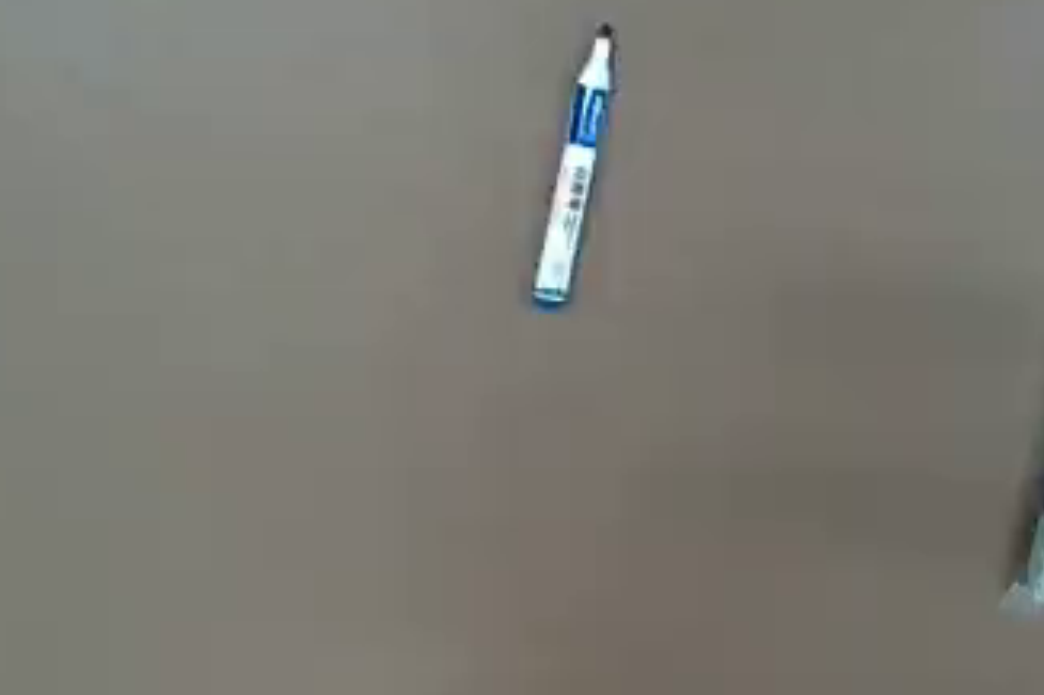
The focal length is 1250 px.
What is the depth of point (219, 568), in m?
0.636
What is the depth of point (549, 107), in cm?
59.7
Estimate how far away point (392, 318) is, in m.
0.614
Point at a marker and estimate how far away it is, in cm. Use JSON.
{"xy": [597, 78], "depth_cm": 58.8}
